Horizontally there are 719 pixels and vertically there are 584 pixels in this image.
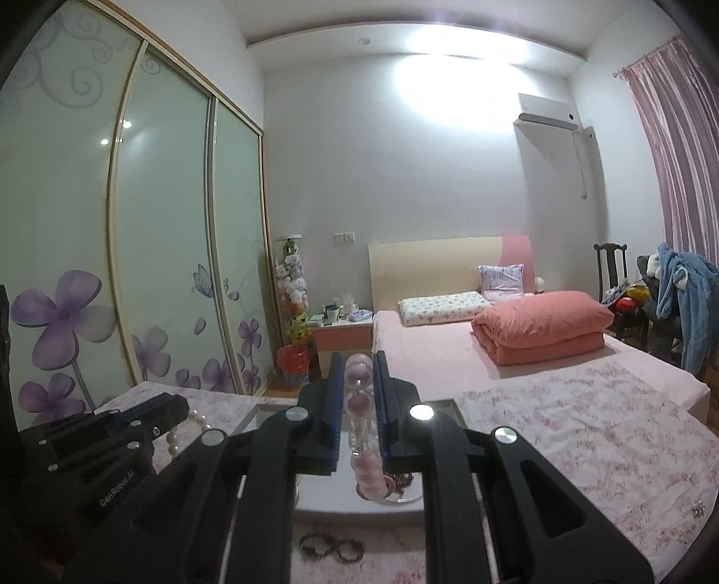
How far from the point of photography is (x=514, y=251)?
2.150 meters

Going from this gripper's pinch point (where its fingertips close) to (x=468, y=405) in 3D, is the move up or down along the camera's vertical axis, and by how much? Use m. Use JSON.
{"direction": "down", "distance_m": 0.154}

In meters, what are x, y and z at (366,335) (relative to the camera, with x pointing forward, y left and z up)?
(2.056, -0.063, -0.311)

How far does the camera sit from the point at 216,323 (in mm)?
1542

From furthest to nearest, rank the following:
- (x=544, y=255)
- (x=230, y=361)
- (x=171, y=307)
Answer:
(x=544, y=255) → (x=230, y=361) → (x=171, y=307)

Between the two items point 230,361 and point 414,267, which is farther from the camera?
point 414,267

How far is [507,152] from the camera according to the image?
209.7cm

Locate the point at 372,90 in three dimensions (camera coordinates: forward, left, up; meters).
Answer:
(2.112, -0.136, 1.931)

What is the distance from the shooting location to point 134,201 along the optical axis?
86.9 centimetres

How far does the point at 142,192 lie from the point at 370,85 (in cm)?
223.8

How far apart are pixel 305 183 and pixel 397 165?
0.825 m

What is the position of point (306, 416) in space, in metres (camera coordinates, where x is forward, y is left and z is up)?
(0.074, 0.015, -0.036)

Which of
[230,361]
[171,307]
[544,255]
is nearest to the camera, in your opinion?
[171,307]

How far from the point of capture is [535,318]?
1090 mm

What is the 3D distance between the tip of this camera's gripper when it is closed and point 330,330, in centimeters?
199.5

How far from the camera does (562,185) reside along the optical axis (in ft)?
6.831

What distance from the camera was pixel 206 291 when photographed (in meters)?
1.468

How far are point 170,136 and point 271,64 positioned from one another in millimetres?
1923

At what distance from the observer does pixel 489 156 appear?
2122 millimetres

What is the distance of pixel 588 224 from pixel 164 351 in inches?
143.96

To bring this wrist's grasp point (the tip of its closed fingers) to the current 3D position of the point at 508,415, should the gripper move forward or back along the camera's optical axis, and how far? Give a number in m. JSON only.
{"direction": "forward", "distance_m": 0.234}

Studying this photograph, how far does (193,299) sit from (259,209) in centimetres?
118.6

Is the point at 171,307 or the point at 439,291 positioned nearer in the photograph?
the point at 171,307

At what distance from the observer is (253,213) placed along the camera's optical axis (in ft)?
6.940

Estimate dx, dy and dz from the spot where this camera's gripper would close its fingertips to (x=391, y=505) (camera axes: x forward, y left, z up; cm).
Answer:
(10.7, -3.5, -19.5)

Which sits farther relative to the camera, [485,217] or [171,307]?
[485,217]

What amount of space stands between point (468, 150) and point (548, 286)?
1495 millimetres
